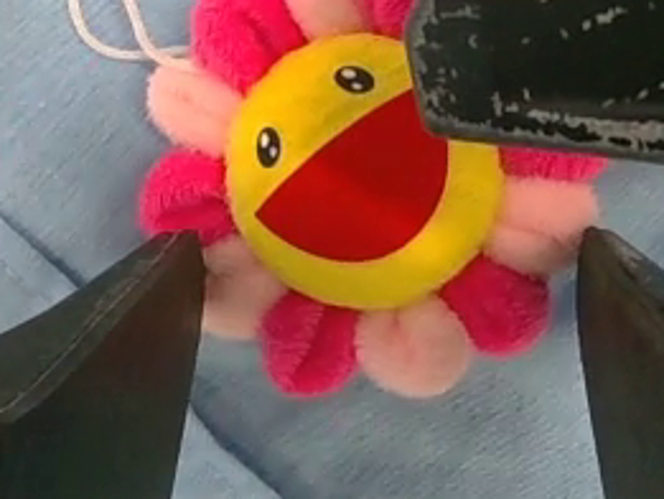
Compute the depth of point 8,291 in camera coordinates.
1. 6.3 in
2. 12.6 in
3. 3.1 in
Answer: 1
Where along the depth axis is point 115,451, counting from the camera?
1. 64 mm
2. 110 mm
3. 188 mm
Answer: 2
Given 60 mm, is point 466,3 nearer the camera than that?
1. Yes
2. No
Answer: 2
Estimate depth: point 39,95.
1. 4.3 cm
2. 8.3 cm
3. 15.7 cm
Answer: 3
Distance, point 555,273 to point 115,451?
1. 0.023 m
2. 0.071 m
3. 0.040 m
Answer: 2
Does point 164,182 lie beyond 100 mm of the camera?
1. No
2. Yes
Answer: 2
